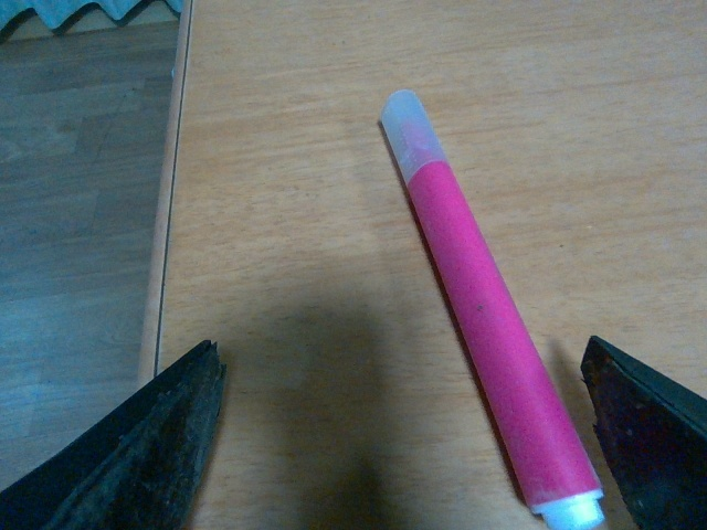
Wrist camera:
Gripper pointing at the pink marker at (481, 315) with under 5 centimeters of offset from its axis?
Yes.
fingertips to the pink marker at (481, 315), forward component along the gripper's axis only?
1.1 centimeters.
